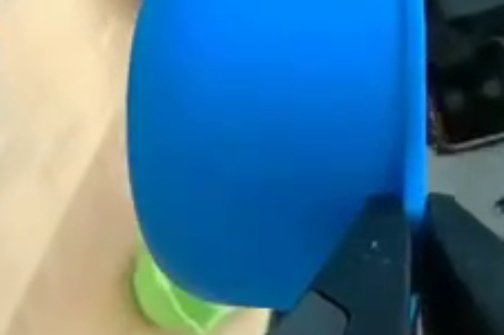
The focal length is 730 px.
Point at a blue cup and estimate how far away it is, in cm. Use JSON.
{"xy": [277, 103], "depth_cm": 11.1}
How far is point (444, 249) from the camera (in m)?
0.085
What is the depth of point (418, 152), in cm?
10.4
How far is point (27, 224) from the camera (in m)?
0.362
